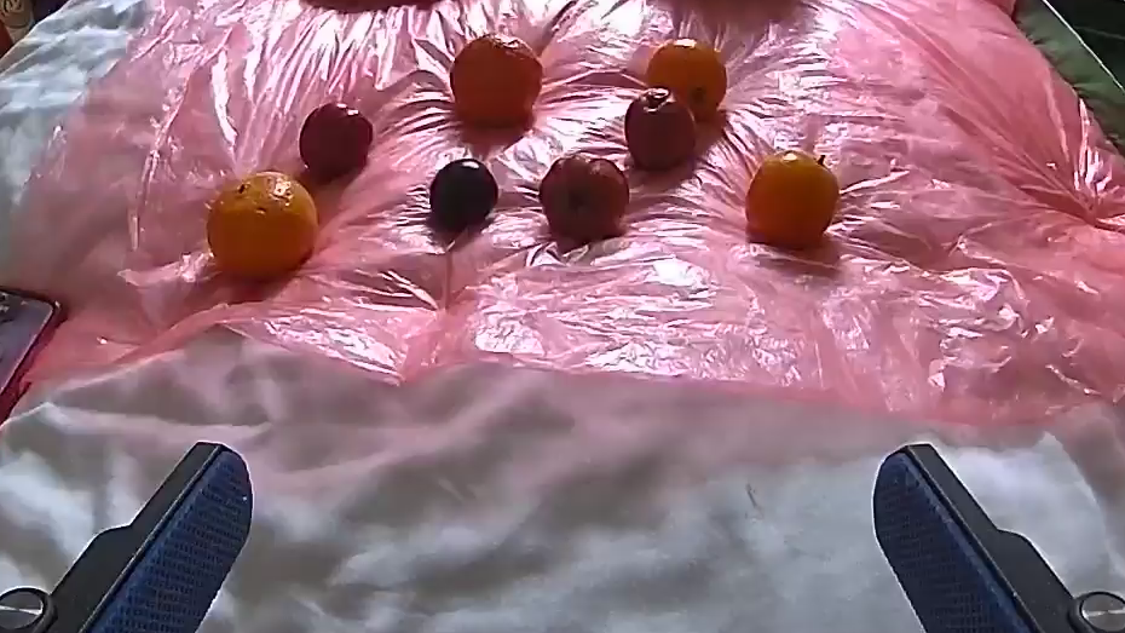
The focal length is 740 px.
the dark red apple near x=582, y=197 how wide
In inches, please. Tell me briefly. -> I'd estimate 1.3 inches.
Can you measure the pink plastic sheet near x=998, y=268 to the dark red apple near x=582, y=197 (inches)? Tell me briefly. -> I get 6.4 inches.
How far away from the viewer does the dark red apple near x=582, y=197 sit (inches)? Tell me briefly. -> Looks like 10.8 inches.
